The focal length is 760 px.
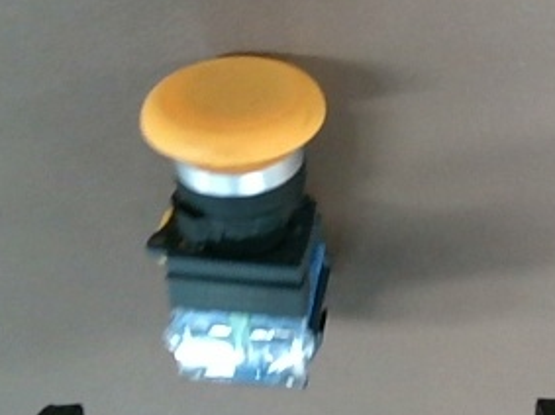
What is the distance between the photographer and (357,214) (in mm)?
199

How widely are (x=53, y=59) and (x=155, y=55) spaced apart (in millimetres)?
26

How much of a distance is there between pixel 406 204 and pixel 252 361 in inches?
2.16

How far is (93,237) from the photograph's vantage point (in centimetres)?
21.8

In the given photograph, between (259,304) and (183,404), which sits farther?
(183,404)

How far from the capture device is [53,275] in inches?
9.01

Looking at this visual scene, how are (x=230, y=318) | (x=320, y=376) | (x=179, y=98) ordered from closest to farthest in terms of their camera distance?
1. (x=179, y=98)
2. (x=230, y=318)
3. (x=320, y=376)

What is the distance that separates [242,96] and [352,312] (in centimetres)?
8.2

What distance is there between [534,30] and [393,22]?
1.24 inches

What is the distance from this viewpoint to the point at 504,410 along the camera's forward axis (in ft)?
0.75

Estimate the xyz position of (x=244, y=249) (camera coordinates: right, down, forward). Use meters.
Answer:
(-0.007, 0.009, 0.178)

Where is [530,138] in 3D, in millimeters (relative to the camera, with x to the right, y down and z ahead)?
(61, -17, 176)

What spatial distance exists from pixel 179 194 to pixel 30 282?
76 millimetres

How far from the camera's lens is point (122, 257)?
221 millimetres

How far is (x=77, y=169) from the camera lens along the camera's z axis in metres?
0.21

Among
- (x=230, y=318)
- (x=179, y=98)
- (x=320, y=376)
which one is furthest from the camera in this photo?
(x=320, y=376)

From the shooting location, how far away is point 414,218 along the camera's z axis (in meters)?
0.20

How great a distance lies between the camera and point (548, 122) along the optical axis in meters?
0.17

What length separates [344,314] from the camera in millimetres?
219

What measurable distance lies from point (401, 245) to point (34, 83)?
0.10m

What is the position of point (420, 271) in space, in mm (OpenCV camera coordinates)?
(39, 17, 206)

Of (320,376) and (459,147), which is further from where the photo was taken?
(320,376)
